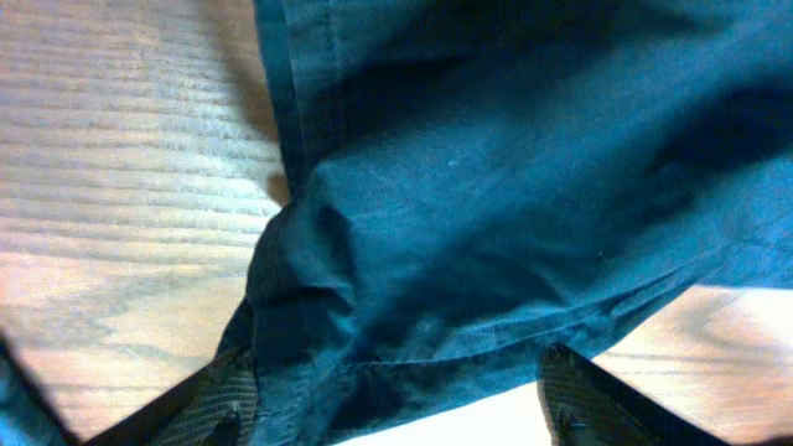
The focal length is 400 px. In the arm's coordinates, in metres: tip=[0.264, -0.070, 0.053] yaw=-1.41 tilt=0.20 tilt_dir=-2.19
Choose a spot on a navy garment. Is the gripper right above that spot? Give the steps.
Navy garment: pixel (538, 144)
Spot straight below the gripper: (381, 279)
Offset right in the image: about 0.045 m
Offset up in the image: about 0.037 m
Image right, in the arm's axes = (cos(yaw), sin(yaw)) = (cos(-1.41), sin(-1.41)) = (0.160, -0.987)
Image up, in the arm's axes = (-sin(yaw), cos(yaw)) = (0.987, 0.160)
Move = offset right * image right + offset up * image up = 0.045 * (0.160, -0.987) + 0.037 * (0.987, 0.160) = (0.044, -0.038) m
New position = tip + move = (0.264, -0.070) + (0.044, -0.038) = (0.308, -0.108) m
Length of the move = sqrt(0.044^2 + (-0.038)^2) = 0.058 m
Lined up (within 0.02 m)? 0.058 >= 0.02, so no
